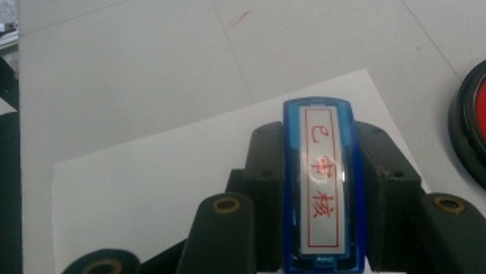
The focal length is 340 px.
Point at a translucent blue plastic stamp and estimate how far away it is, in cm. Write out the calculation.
Location: (324, 211)
Endpoints: (324, 98), (324, 273)
Span in the image = 273 - 98 = 175 px
Real span: about 4.5 cm
Distance from the camera = focal length * real span / span in the image = 340 * 4.5 / 175 = 8.7 cm
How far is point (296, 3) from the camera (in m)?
0.182
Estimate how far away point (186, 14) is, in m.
0.184
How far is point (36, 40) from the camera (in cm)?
18.5
